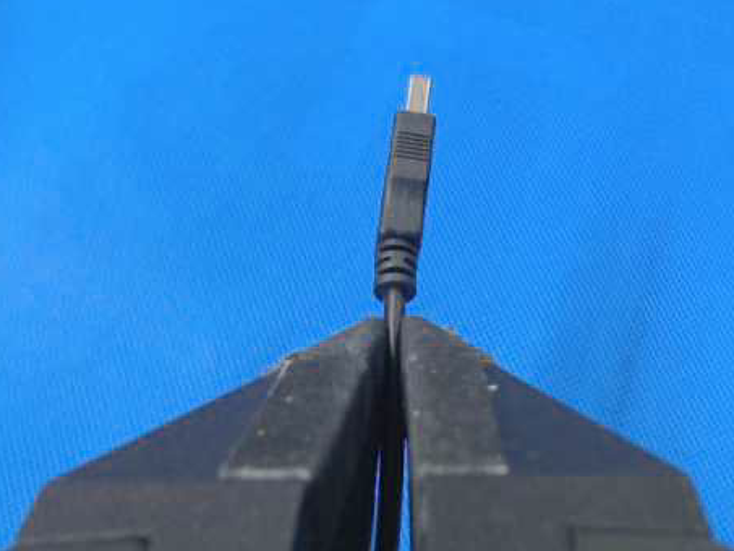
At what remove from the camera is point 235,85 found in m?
0.333

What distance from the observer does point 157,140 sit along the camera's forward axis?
1.059ft

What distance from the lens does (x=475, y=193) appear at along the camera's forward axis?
31.3 centimetres

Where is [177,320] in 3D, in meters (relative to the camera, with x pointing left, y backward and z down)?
(0.051, -0.288, 0.012)

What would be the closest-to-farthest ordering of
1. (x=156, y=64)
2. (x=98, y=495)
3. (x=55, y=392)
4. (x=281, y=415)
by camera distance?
1. (x=98, y=495)
2. (x=281, y=415)
3. (x=55, y=392)
4. (x=156, y=64)

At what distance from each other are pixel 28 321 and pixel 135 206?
0.045 meters

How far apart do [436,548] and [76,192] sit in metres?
0.260

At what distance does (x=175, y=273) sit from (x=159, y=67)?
79mm

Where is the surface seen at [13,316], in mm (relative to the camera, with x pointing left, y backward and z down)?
(96, -293, 11)

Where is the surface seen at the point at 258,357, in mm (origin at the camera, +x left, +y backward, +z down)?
(29, -279, 22)

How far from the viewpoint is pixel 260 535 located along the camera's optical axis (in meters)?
0.075

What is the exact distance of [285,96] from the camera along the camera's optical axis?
330 millimetres

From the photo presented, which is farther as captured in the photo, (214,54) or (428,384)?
(214,54)

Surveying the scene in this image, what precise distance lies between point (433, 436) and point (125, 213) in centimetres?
22.9

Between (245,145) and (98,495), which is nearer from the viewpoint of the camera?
(98,495)

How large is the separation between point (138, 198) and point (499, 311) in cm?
11.0

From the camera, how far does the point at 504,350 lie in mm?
287

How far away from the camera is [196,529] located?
0.249 ft

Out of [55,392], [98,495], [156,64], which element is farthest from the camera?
[156,64]

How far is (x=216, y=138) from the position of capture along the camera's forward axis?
322 mm

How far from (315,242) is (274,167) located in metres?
0.031

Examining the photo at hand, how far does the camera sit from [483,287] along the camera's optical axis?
0.297 metres

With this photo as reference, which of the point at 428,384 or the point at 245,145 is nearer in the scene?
the point at 428,384
